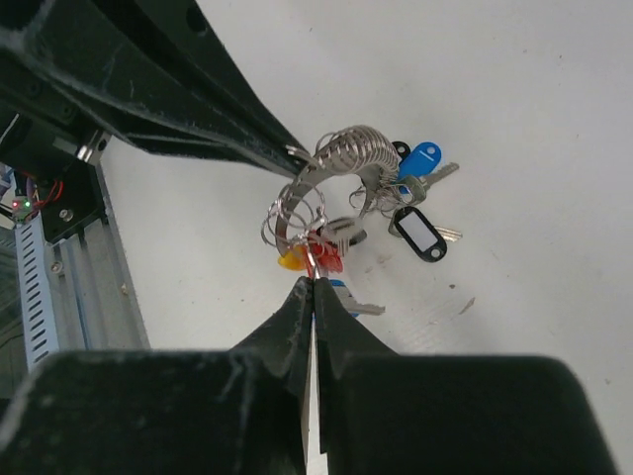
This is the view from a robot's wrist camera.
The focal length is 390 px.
Query: With an aperture of 3.9 cm, is the gripper too narrow for the black tag near [411, 223]?
Result: no
Query: Work out the camera-relative left/right, up/down and forward/back move that takes the blue tag near [425, 157] to the spot where the black tag near [411, 223] is.
Result: 0.7 cm left; 4.6 cm down; 1.0 cm forward
